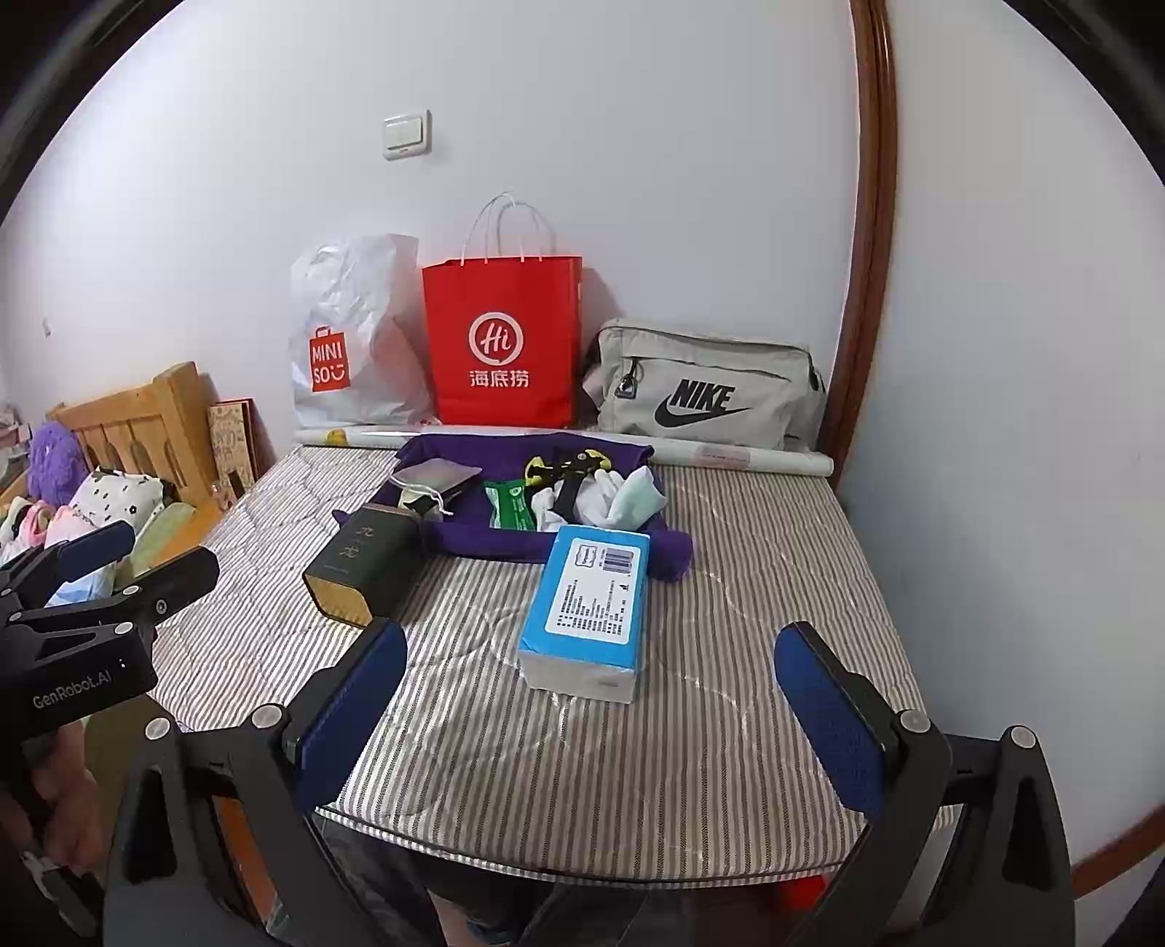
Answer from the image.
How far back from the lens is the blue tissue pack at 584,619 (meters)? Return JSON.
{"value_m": 0.340}
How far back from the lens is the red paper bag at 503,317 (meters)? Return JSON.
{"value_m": 0.616}
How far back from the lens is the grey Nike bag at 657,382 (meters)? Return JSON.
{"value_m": 0.636}
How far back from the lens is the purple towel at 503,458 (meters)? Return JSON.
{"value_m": 0.624}
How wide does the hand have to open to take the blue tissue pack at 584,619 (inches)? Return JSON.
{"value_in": 3.5}
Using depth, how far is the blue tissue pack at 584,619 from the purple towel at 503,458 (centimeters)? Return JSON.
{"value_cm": 34.1}
